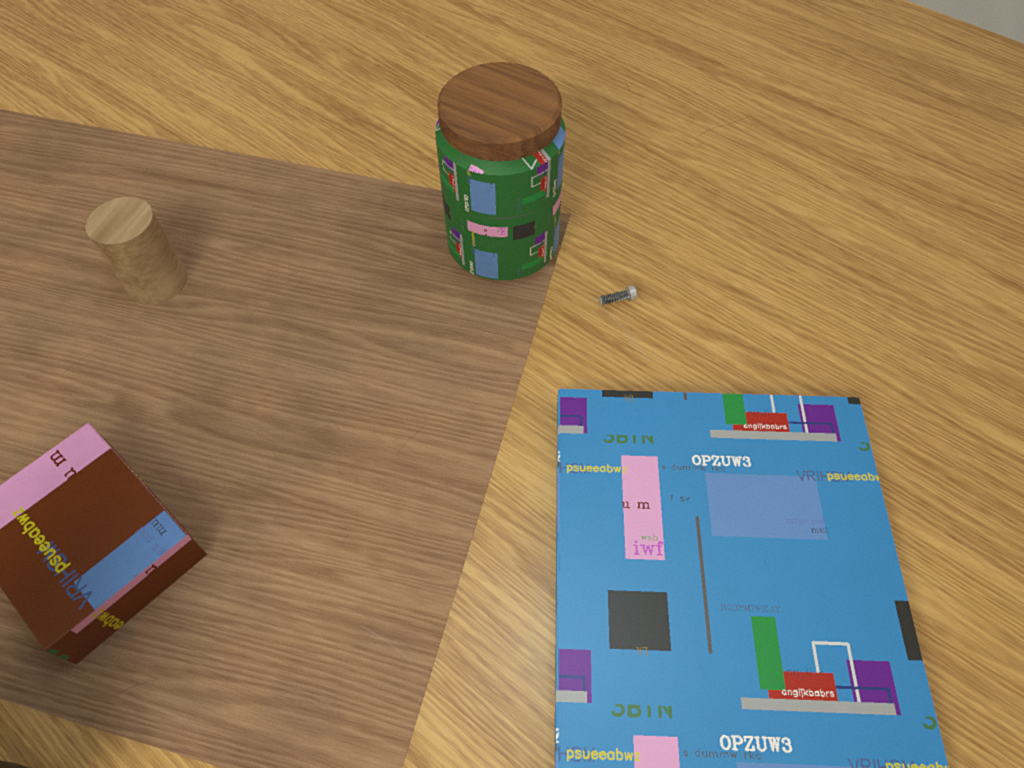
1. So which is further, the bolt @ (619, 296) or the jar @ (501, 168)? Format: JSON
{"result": "bolt"}
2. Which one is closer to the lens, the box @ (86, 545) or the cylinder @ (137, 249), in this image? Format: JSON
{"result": "box"}
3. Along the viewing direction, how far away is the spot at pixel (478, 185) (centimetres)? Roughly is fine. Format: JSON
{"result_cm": 40}
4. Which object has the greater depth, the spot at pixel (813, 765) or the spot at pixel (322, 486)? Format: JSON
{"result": "spot at pixel (322, 486)"}
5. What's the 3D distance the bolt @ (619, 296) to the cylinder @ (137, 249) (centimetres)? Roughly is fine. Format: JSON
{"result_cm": 28}
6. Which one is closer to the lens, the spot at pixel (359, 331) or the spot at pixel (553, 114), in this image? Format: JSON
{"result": "spot at pixel (553, 114)"}
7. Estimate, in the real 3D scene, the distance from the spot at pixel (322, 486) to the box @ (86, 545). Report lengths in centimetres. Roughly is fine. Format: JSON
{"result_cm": 11}
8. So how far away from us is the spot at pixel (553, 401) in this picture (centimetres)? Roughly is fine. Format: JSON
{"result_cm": 42}
